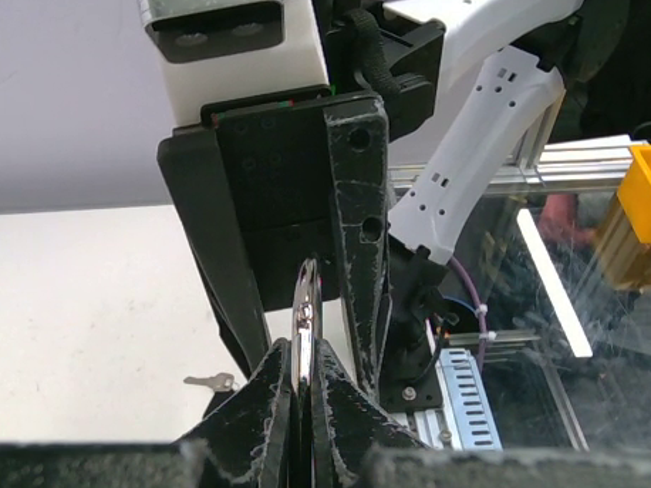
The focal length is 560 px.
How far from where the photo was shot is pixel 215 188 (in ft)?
0.648

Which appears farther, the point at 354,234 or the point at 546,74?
the point at 546,74

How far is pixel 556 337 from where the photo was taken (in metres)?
0.635

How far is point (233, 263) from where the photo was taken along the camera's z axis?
204 millimetres

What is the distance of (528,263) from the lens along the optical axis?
28.21 inches

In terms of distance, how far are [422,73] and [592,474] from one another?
32.8 centimetres

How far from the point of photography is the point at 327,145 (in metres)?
0.210

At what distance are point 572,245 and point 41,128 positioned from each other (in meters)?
0.721

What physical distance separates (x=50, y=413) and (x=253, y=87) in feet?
1.613

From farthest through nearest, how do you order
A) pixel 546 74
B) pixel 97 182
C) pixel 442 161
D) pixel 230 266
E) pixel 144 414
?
pixel 97 182
pixel 144 414
pixel 442 161
pixel 546 74
pixel 230 266

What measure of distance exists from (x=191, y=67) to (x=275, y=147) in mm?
40

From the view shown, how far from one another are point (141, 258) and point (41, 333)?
151mm

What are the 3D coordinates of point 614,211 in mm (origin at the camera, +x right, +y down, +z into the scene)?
(400, -45, 787)

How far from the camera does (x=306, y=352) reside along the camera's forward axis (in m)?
0.124

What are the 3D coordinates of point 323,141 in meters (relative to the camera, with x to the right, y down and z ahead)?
(-0.001, -0.037, 0.209)

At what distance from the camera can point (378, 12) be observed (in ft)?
1.160

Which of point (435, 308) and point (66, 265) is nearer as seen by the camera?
point (435, 308)

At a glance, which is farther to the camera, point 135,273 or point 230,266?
point 135,273

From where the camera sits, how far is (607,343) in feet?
2.063

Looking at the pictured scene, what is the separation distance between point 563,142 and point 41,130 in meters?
0.764

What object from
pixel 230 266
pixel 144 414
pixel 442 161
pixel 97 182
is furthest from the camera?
pixel 97 182

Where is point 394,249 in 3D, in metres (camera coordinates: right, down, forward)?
(0.064, 0.006, 0.523)

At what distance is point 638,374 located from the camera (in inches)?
23.64
